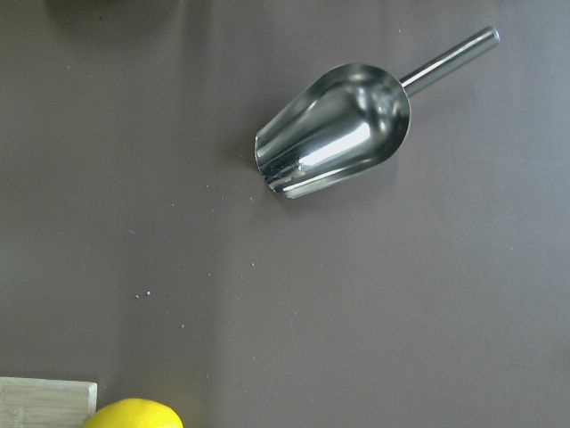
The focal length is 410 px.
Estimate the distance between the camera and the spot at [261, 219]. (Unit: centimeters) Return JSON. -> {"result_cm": 40.1}
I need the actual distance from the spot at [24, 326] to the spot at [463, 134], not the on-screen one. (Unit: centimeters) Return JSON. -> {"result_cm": 46.5}
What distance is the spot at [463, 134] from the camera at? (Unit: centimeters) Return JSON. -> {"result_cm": 41.1}
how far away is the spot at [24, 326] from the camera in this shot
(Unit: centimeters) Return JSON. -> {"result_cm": 38.9}
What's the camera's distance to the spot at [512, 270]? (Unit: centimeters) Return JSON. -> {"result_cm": 40.1}
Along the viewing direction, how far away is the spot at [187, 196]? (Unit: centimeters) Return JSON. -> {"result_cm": 40.1}
